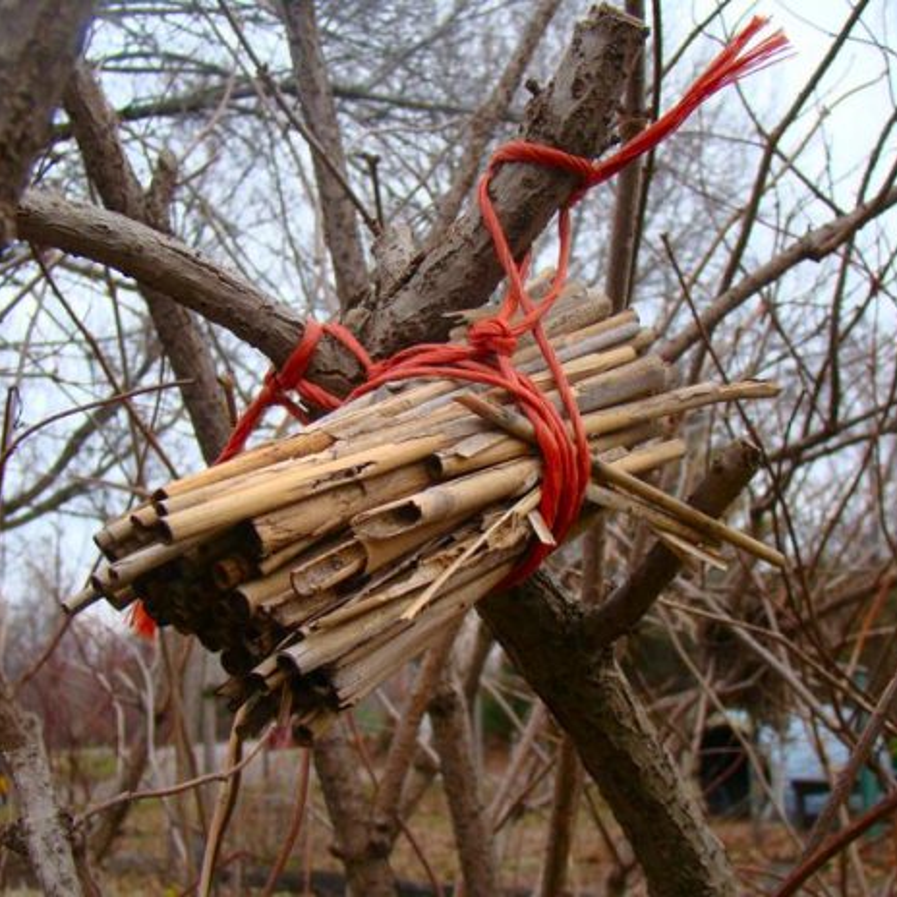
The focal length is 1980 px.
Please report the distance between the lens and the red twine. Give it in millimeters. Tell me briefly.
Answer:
Around 648 mm.
